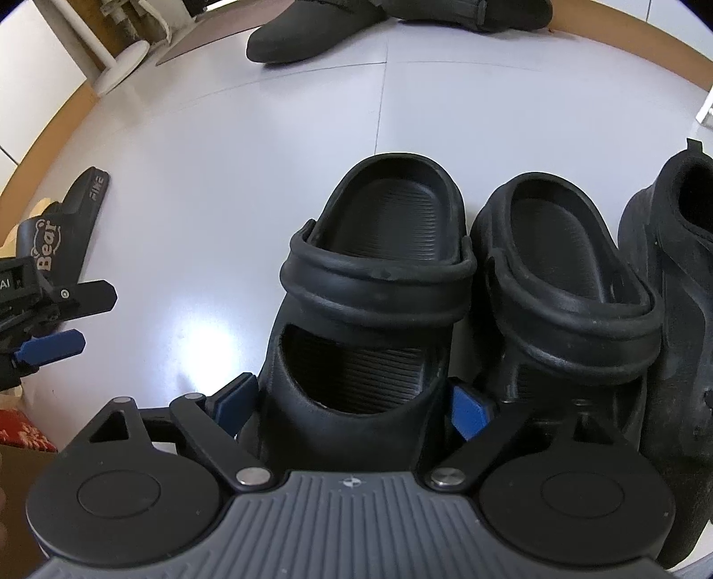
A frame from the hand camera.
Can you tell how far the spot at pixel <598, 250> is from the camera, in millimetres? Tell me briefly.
The spot at pixel <598, 250> has a depth from the camera of 160 millimetres.
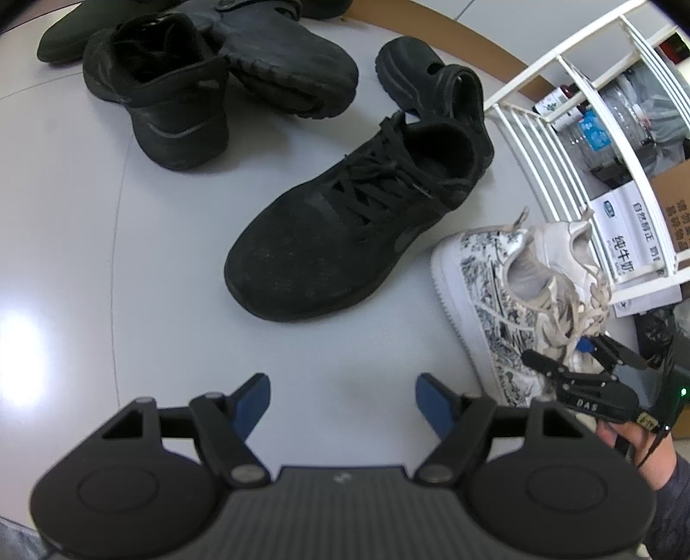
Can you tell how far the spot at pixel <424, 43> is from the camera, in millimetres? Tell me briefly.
The spot at pixel <424, 43> has a depth from the camera of 354 millimetres.
